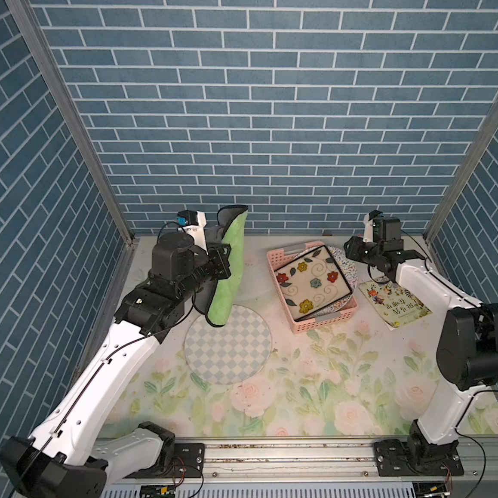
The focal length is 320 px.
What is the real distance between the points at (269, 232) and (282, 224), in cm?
6.9
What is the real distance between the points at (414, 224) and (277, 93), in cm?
73.1
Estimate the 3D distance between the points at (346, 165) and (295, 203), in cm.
22.1
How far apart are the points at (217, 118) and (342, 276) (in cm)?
59.8
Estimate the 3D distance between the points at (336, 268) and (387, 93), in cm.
51.4
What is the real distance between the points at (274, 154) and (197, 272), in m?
0.57
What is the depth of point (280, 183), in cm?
108.9
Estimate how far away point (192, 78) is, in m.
0.83
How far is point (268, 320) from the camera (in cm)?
100.1
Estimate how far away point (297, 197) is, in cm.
112.1
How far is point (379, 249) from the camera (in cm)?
78.8
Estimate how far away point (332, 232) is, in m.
1.29
